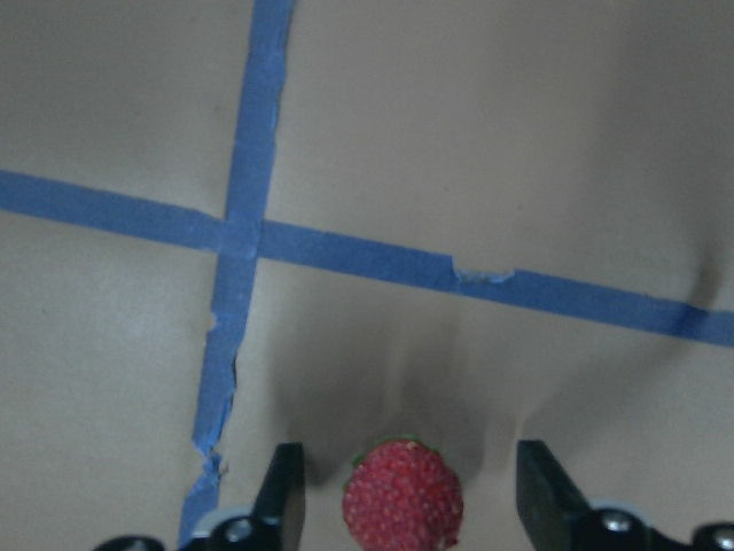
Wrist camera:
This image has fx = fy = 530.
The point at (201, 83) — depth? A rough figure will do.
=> 12 cm.
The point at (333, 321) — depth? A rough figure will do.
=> 14 cm.
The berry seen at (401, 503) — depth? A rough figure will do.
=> 13 cm.
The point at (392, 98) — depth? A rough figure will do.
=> 13 cm.
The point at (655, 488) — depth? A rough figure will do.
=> 16 cm.
